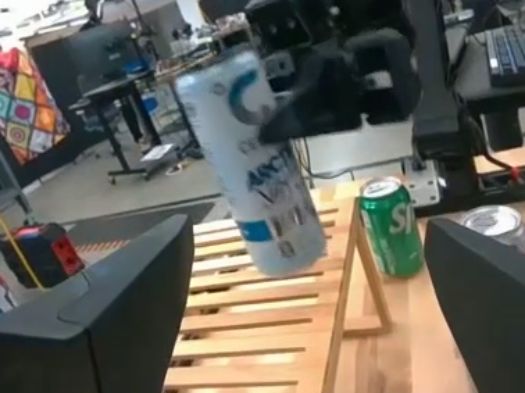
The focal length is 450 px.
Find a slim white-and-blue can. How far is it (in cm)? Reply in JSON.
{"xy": [227, 96], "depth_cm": 27.6}
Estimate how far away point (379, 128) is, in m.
3.495
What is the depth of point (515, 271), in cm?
7.5
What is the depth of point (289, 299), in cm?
34.9
